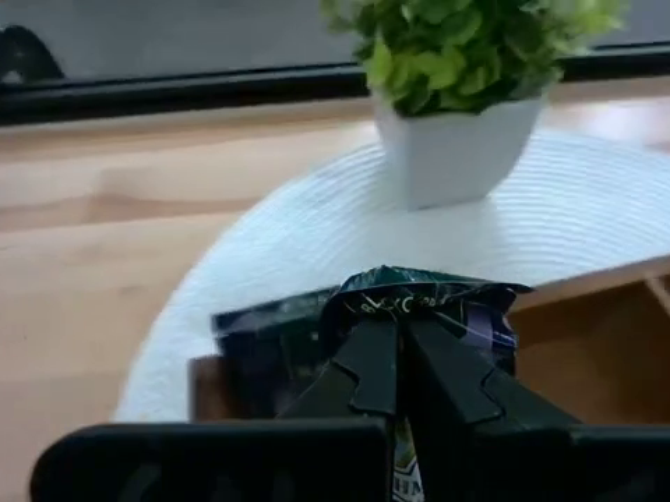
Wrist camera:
true distance pixel (441, 329) to pixel (184, 237): 0.190 meters.
pixel (438, 338) distance to camera: 0.086 meters.
less depth (pixel (267, 359) vs pixel (45, 225)): Pixel (267, 359).
